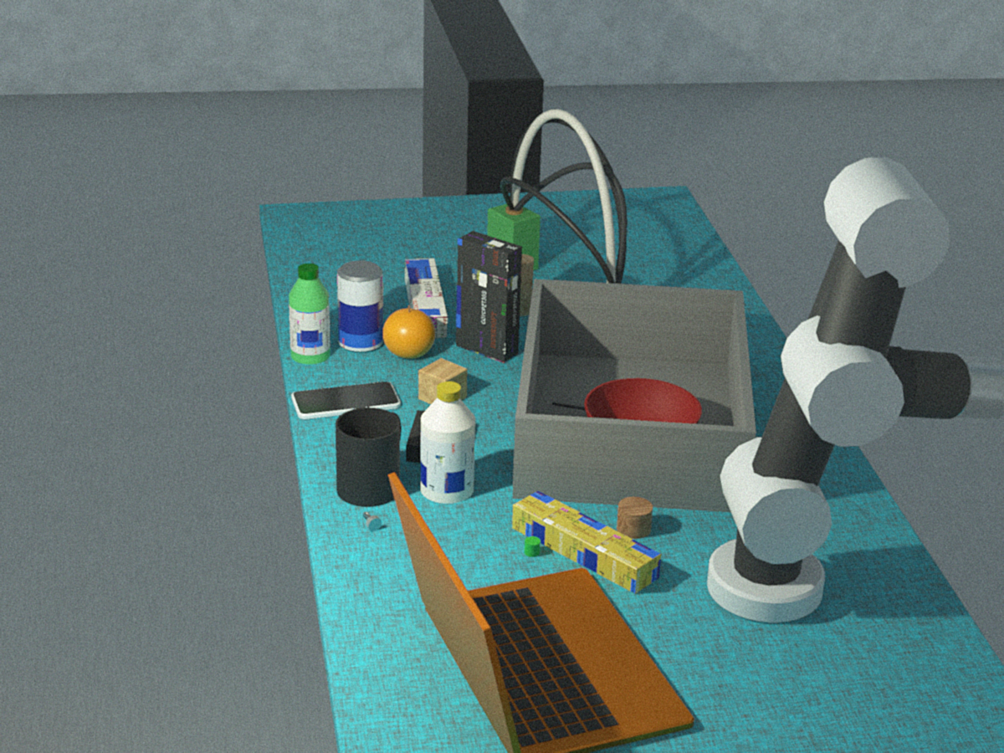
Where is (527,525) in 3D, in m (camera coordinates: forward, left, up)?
(2.281, -0.032, -0.184)

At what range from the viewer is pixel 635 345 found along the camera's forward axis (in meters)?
2.682

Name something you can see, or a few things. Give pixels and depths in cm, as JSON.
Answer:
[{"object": "cylinder", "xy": [634, 517], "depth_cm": 227.6}, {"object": "phone", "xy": [344, 399], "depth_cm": 256.0}]

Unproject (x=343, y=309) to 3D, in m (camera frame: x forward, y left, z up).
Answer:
(2.670, 0.230, 0.096)

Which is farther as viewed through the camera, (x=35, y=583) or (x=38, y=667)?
(x=35, y=583)

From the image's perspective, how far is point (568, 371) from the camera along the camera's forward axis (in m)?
2.659

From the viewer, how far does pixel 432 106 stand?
13.152 ft

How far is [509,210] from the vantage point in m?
2.913

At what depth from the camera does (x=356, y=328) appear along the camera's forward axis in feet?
8.774

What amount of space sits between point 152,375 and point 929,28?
3.034 metres

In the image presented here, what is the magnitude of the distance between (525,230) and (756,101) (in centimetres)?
307.8

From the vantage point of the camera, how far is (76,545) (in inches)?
140.33

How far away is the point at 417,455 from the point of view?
2428 millimetres

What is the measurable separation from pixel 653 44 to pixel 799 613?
395.9 centimetres

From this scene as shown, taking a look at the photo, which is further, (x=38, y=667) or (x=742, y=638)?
(x=38, y=667)

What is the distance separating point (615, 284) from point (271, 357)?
1.750 metres

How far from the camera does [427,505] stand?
2.344m

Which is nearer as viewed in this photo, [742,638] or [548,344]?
[742,638]
